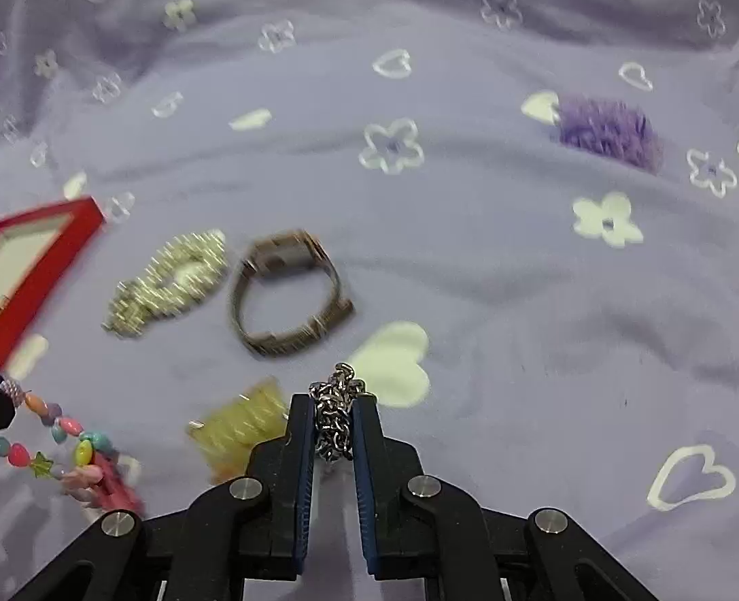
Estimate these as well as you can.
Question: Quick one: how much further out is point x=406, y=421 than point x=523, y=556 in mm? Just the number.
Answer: 95

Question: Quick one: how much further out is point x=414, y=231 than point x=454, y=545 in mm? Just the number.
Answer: 157

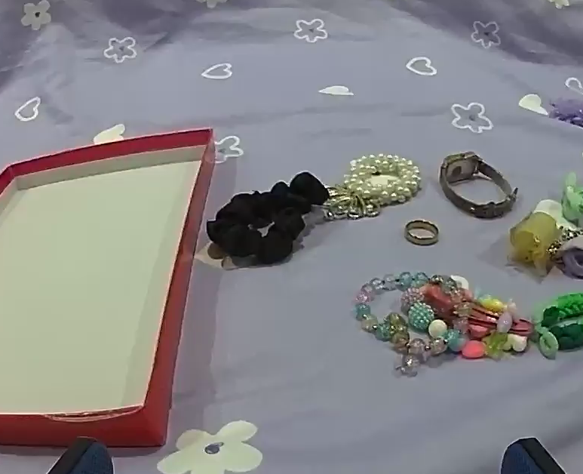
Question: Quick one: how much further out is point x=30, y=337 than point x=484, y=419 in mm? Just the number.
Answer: 76

